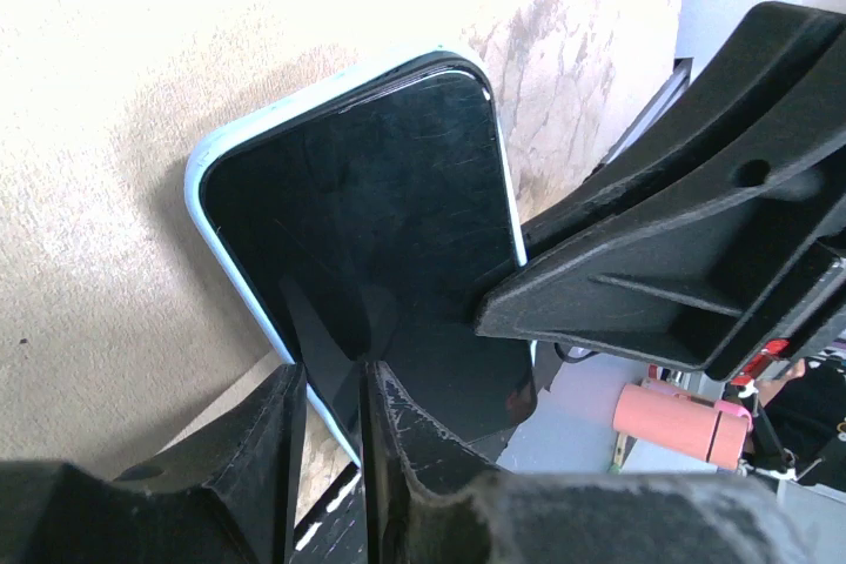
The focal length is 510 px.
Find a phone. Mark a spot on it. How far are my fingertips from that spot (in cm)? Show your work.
Where the fingertips would meet: pixel (333, 372), depth ≈ 14.8 cm
Phone: pixel (350, 199), depth ≈ 12.1 cm
Ahead = object depth - fingertip depth = 12.1 - 14.8 = -2.7 cm
Right of the fingertips ≈ 0.5 cm
Down from the fingertips ≈ -4.6 cm
Total distance = √(ahead² + right² + down²) = √((-2.7)² + 0.5² + (-4.6)²) = 5.4 cm
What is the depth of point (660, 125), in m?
0.155
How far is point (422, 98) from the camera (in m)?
0.113
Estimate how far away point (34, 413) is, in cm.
10.9
